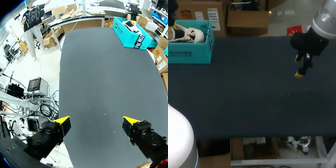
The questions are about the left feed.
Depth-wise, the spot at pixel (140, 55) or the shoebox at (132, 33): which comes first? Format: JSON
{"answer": "shoebox at (132, 33)"}

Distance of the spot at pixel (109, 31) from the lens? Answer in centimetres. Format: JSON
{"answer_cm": 53.0}

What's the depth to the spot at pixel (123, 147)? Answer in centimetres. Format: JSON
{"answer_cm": 21.7}

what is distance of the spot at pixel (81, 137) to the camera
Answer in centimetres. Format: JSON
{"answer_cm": 26.9}

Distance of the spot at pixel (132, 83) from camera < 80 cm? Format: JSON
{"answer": true}

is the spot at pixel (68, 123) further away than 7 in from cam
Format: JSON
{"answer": false}

